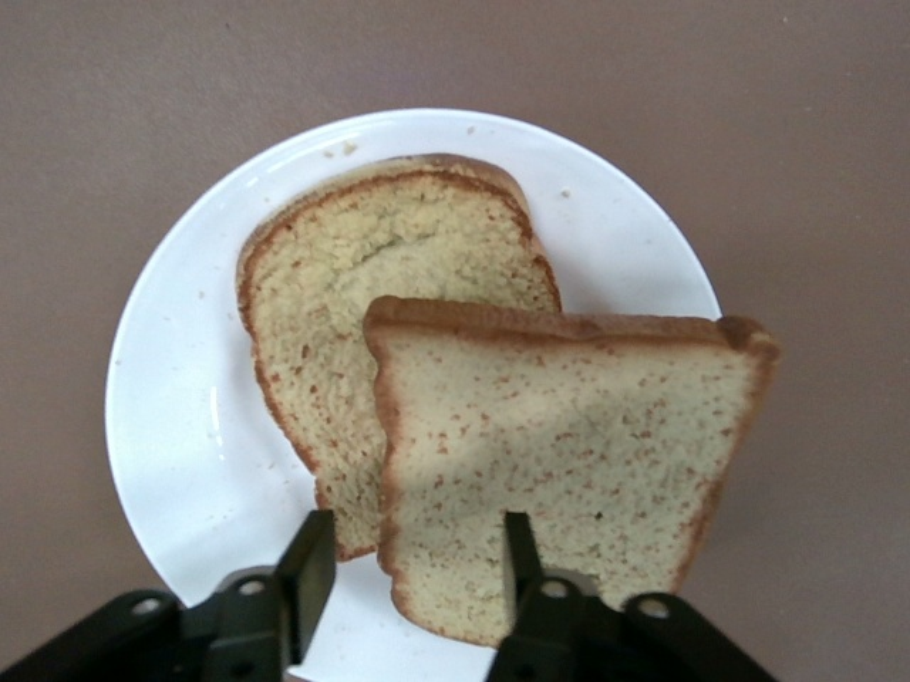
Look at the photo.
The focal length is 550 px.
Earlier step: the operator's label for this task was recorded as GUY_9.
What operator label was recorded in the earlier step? GUY_9
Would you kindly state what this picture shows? The picture shows two slices of bread on a white plate, with the black fingers of a gripper in the foreground.
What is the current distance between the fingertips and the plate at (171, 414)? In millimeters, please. From the fingertips, the distance to the plate at (171, 414) comes to 99 millimeters.
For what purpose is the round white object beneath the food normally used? Serving or holding food
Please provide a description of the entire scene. A round white plate rests on a plain brown surface, holding two slices of bread with brown crusts. One slice partly overlaps the other and extends past the edge of the plate, and a few crumbs are scattered about. Two black gripper fingers are visible at the bottom of the view.
